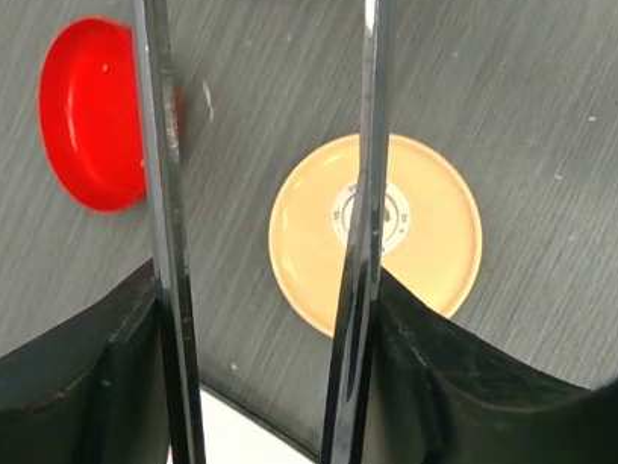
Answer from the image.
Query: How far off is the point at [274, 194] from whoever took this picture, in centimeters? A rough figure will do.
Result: 38 cm
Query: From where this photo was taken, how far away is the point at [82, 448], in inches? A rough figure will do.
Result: 3 in
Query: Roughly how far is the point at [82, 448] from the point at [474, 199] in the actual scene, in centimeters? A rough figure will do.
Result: 31 cm
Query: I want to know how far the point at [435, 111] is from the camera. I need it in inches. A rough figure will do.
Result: 14 in
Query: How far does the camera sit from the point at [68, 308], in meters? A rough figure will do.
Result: 0.42 m
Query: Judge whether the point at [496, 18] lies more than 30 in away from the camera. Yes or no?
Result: no
